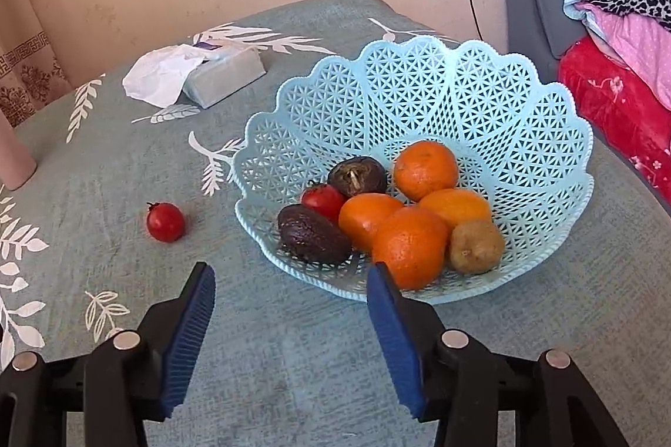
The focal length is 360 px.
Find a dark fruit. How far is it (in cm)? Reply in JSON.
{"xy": [358, 176], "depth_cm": 22.0}
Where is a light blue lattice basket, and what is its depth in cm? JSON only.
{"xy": [497, 90], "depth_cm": 22.6}
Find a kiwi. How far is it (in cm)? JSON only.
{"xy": [477, 246], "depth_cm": 14.4}
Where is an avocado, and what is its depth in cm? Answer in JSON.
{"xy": [312, 235], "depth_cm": 16.9}
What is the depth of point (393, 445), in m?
0.121
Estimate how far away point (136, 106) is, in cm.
48.2
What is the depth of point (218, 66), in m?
0.393
